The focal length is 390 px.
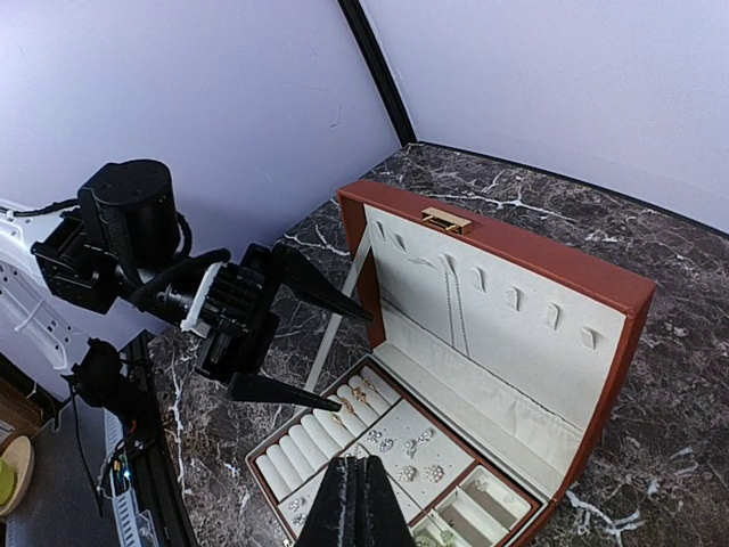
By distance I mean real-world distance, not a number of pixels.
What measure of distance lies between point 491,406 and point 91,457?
636 mm

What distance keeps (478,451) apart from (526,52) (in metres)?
0.528

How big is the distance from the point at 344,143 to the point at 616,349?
29.86 inches

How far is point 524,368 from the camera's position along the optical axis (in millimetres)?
227

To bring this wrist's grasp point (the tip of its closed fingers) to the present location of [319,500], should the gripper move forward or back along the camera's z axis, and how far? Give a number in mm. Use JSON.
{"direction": "back", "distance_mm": 22}

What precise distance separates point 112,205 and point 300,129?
596 millimetres

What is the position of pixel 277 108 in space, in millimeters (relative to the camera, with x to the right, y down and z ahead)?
(-150, -326, 712)

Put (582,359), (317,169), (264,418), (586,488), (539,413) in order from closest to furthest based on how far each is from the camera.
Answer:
1. (582,359)
2. (539,413)
3. (586,488)
4. (264,418)
5. (317,169)

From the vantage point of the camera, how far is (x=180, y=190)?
0.674 metres

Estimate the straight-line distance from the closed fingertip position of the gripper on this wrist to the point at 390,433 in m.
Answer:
0.232

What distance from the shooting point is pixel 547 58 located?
44.9 centimetres

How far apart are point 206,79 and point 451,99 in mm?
460

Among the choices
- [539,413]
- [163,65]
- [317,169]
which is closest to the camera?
[539,413]

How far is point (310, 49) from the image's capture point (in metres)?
0.693

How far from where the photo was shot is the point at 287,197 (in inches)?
31.38

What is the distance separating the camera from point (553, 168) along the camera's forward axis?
1.901ft

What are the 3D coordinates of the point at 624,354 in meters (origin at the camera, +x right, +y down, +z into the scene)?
(0.119, 0.035, 0.141)

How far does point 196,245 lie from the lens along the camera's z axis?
28.69 inches

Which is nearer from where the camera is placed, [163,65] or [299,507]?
[299,507]

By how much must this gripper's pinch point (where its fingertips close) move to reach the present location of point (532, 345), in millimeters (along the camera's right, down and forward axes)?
(105, -10, 119)

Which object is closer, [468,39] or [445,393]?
[445,393]

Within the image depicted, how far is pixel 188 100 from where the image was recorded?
0.618m

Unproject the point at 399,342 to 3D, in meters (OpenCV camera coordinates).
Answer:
(0.043, 0.065, 0.367)

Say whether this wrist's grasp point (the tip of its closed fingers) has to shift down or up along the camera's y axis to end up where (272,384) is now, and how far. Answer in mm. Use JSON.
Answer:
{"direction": "down", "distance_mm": 21}

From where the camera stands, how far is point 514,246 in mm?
182

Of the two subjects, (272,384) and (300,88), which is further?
(300,88)

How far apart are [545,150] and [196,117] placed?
614 millimetres
